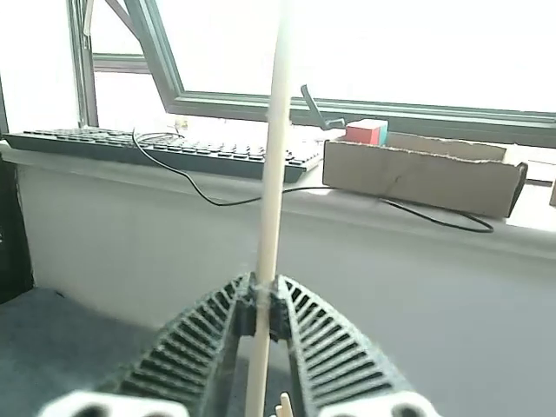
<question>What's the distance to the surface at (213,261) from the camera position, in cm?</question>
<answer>Depth: 53.8 centimetres.</answer>
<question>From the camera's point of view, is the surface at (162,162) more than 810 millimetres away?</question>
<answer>no</answer>
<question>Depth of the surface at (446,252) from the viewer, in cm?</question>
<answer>It's about 40.3 centimetres away.</answer>
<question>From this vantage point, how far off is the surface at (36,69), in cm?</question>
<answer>It's 64.8 centimetres away.</answer>
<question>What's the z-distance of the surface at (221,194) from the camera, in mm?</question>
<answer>Looks like 460 millimetres.</answer>
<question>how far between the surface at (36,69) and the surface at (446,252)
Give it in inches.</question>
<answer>I get 27.0 inches.</answer>
